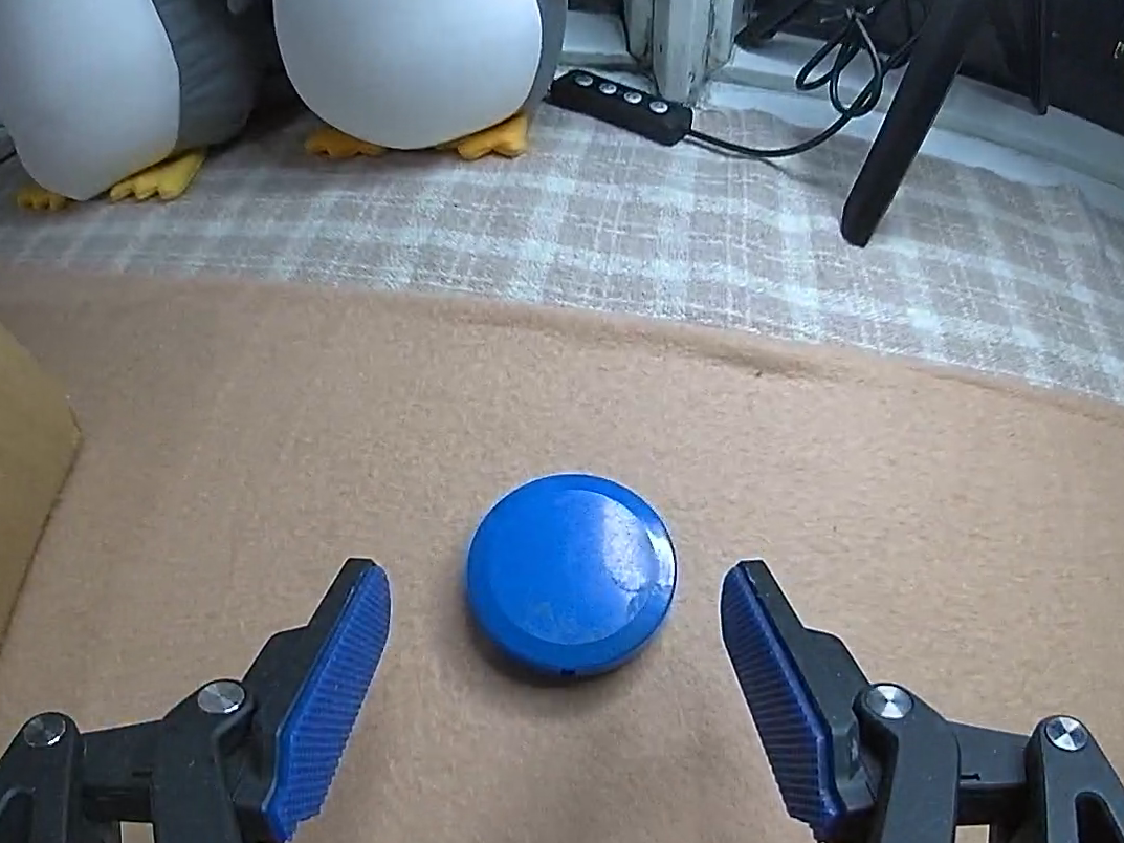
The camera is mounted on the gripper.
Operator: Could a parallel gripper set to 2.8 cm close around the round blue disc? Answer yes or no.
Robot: no
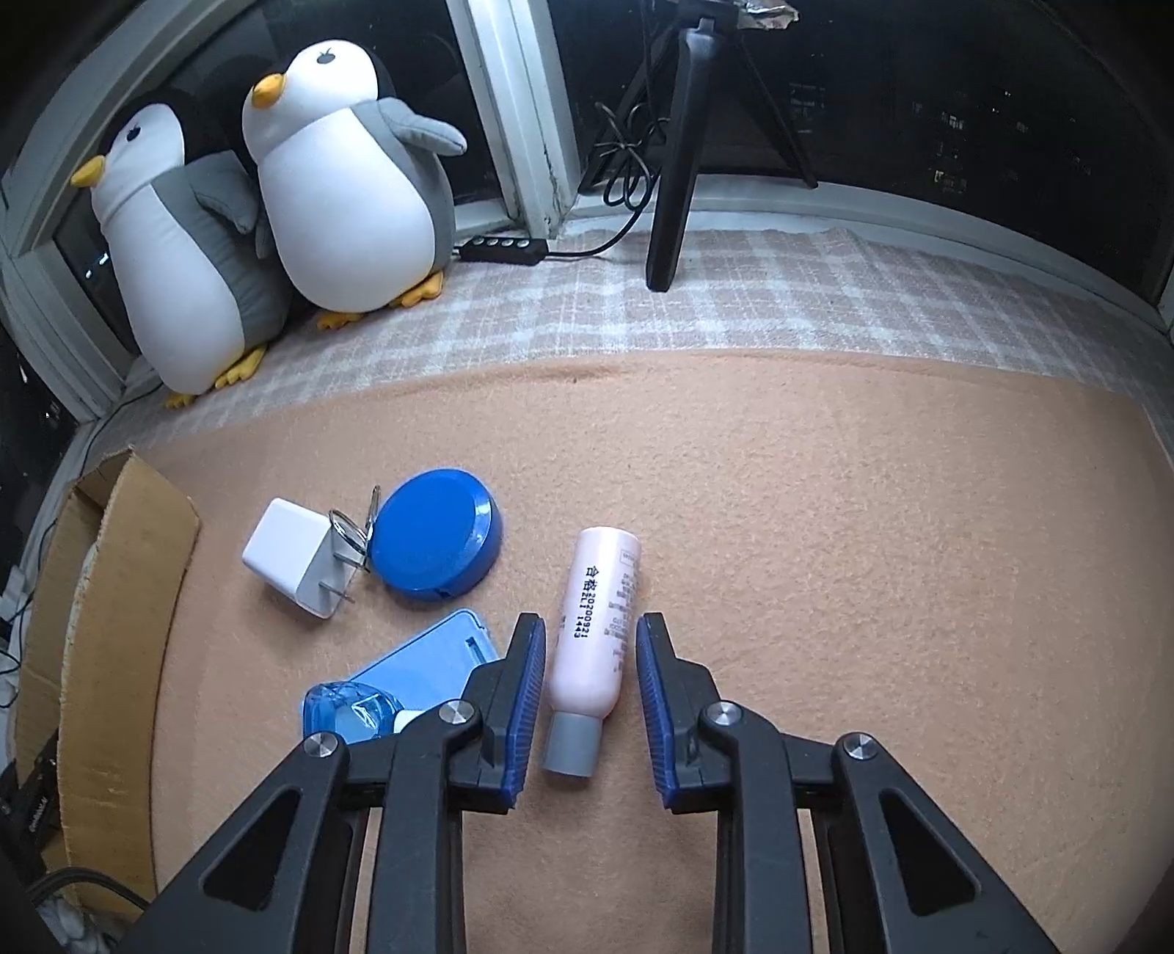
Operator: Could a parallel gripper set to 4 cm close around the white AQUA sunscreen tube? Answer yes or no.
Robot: yes
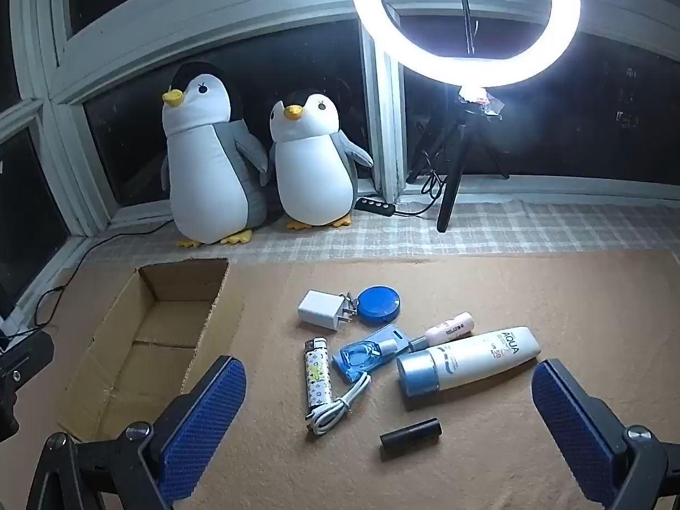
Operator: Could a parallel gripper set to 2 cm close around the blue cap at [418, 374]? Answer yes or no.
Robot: no
